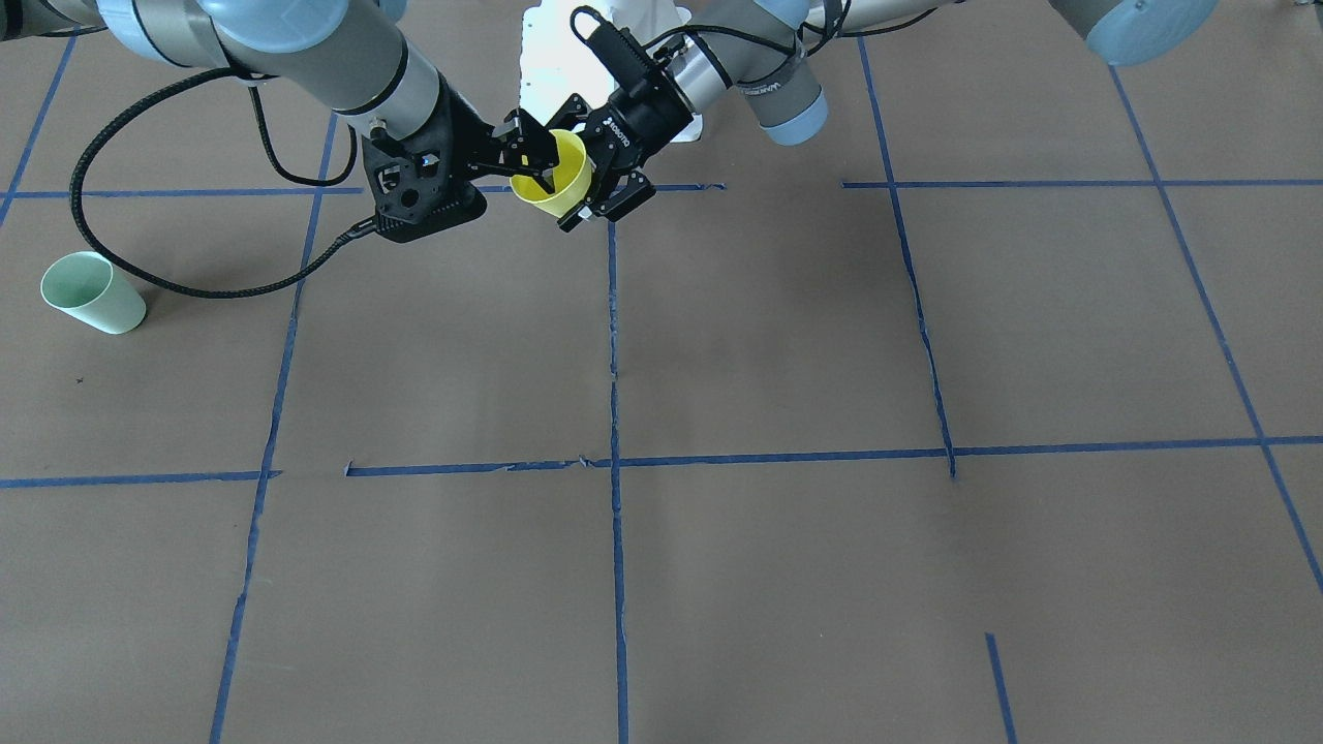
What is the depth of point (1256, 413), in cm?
89.3
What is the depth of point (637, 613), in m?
0.766
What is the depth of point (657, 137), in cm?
72.3
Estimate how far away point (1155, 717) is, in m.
0.750
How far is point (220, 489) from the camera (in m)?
0.808
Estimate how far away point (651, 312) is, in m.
0.920
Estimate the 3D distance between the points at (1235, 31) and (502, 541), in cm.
142.1
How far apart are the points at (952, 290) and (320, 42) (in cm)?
79.7
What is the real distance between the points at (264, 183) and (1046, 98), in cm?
116.2
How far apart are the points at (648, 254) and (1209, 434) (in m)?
0.739
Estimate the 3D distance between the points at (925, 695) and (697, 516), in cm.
30.1
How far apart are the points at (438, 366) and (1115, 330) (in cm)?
87.4
